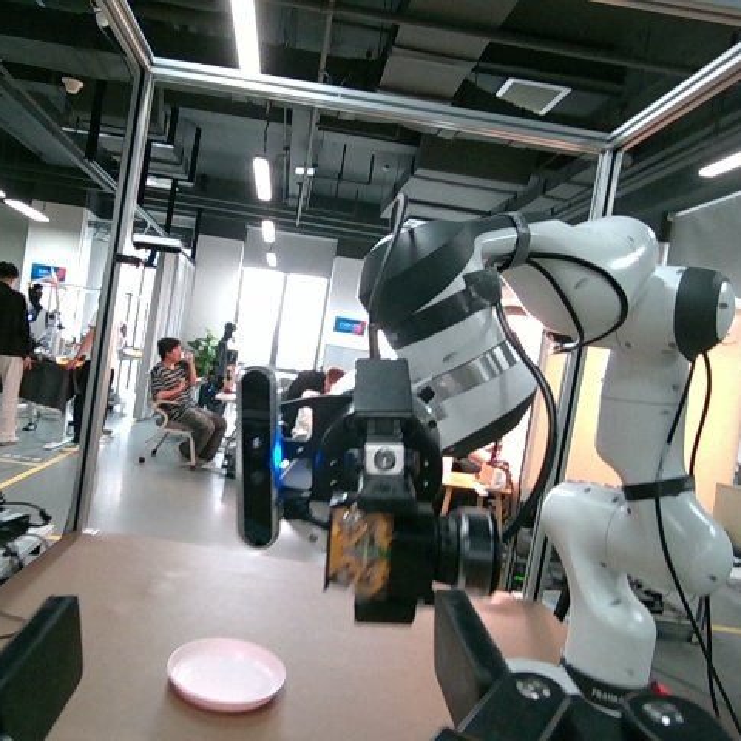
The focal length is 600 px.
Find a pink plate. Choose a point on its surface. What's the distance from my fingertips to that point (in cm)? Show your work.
Where the fingertips would meet: at (261, 603), depth ≈ 16.4 cm
Pink plate: at (226, 675), depth ≈ 91.4 cm
Forward = object depth - fingertip depth = 91.4 - 16.4 = 75.0 cm
Right of the fingertips ≈ -10.1 cm
Down from the fingertips ≈ 39.6 cm
Straight-line distance = √(forward² + right² + down²) = √(75.0² + (-10.1)² + 39.6²) = 85.4 cm
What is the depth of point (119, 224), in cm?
144.1
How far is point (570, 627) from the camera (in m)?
0.863
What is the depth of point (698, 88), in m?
1.136
